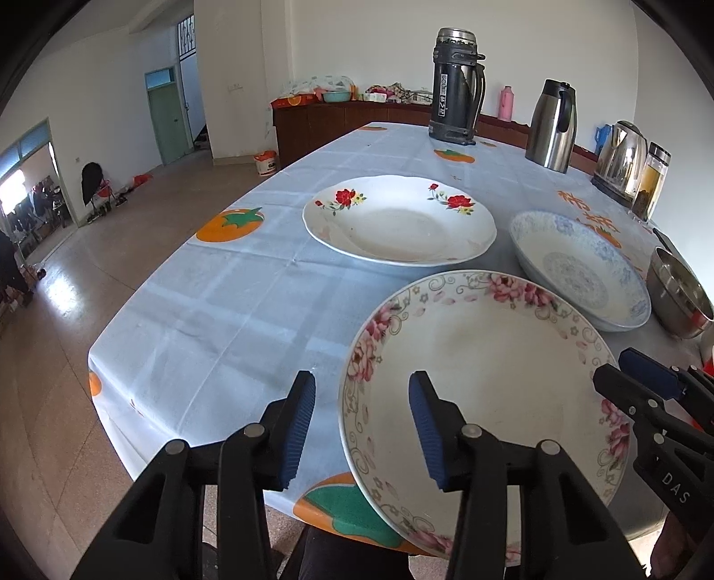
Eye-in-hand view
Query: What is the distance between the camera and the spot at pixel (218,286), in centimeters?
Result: 21.4 centimeters.
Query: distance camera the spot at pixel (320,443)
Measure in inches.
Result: 5.1 inches.
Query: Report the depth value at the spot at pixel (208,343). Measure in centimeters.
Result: 17.2 centimeters.
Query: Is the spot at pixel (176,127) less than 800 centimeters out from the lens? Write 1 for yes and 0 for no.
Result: 1
